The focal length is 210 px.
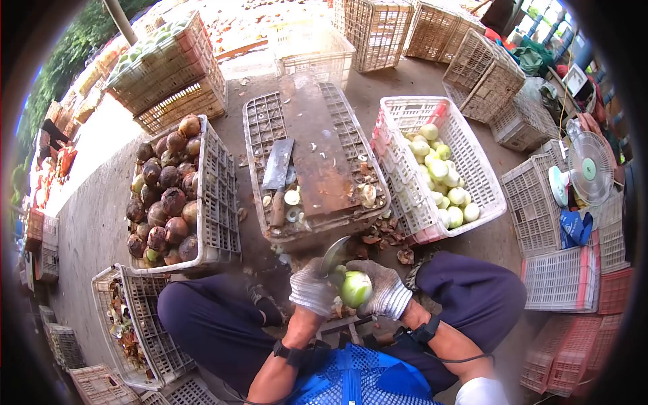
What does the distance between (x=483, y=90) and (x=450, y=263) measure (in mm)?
981

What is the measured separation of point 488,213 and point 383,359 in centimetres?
69.5

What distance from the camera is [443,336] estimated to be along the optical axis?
0.282m

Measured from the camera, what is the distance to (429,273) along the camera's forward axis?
588mm

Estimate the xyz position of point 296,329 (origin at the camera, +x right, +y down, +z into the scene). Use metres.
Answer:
(-0.046, 0.200, 0.318)

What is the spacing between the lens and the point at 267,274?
2.447ft

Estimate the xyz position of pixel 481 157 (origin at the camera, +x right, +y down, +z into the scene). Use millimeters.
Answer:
(599, -213, 594)

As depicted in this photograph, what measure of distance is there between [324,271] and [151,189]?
0.603 meters

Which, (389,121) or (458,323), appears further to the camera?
(389,121)

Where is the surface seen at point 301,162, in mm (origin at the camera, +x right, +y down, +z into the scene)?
(-54, -134, 538)

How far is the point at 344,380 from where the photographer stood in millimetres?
232

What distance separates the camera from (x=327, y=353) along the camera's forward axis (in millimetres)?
332

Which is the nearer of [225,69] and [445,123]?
[445,123]

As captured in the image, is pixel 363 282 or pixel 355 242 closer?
pixel 363 282

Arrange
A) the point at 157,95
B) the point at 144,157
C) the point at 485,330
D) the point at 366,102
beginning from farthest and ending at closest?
the point at 366,102, the point at 157,95, the point at 144,157, the point at 485,330

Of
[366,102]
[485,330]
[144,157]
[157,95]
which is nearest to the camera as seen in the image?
[485,330]

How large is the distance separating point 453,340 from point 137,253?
0.852m

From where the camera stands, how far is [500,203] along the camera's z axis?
1.801 feet

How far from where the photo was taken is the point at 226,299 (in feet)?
1.303

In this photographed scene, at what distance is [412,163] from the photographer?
1.860 ft

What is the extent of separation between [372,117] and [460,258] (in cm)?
75.5

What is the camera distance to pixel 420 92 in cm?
100.8

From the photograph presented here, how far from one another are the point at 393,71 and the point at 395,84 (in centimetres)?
12.2
